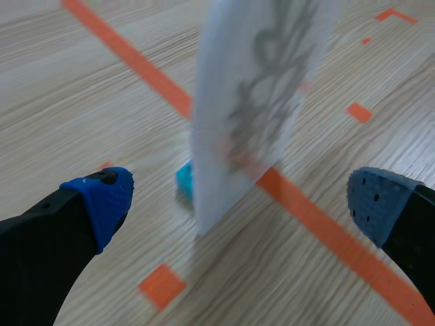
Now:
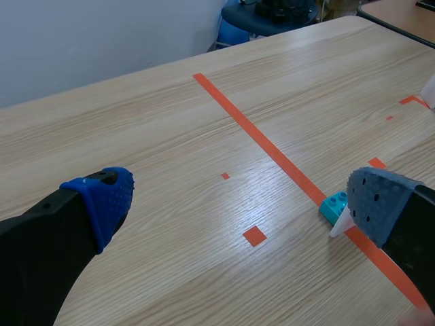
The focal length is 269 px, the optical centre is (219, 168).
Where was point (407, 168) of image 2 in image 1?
[403, 114]
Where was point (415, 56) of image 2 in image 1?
out of view
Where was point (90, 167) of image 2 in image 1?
out of view
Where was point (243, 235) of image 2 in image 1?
[138, 289]
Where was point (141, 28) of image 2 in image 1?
out of view
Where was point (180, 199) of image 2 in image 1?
hidden
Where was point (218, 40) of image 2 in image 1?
out of view
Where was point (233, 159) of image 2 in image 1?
[122, 135]
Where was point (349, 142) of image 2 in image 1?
[313, 83]
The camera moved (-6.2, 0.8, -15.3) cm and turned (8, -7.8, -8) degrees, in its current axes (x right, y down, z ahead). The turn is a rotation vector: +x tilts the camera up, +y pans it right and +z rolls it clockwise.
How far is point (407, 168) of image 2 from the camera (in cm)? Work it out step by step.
Same point in image 1: (403, 114)
Lens distortion: small
Corrected for the turn = (403, 114) rotated by (-8, 7.8, 8) degrees = (464, 180)
Shift in x = 464 - 407 = 57 px
Pixels from centre = 464 - 219 = 245 px
Depth = (focal length × move right - pixels from centre × move ahead) / shift = (269 × (-6.2) - 245 × (-15.3)) / 57 = (-1667.8 - (-3748.5)) / 57 = 2080.7 / 57 = 36.5 cm
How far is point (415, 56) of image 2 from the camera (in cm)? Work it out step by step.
Same point in image 1: out of view, so can't triangulate
Depth by eye ≈ 57.9 cm
